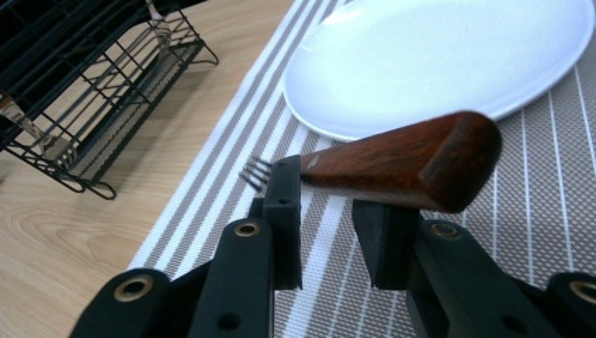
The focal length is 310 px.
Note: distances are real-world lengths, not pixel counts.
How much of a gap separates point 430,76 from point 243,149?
0.15m

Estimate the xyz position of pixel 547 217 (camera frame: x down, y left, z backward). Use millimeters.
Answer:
(22, -110, -134)

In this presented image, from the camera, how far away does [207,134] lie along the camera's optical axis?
0.29 m

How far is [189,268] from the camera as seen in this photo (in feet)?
0.65

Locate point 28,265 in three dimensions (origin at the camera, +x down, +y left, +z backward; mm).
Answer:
(89, 247, -279)

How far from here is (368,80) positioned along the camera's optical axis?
9.33 inches

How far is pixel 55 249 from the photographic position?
0.28m

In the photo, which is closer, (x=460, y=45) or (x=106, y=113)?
(x=460, y=45)

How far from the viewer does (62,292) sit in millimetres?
238

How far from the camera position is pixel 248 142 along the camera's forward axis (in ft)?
0.84

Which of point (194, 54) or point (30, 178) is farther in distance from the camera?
point (30, 178)

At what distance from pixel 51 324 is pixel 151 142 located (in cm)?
17.9

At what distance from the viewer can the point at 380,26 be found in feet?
0.91

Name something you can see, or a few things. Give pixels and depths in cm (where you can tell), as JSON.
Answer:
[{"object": "plate", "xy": [449, 57], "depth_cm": 21.7}, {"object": "fork", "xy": [394, 162]}]

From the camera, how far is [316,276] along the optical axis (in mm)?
161

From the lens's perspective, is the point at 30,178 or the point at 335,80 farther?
the point at 30,178

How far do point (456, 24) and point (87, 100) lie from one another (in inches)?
21.38
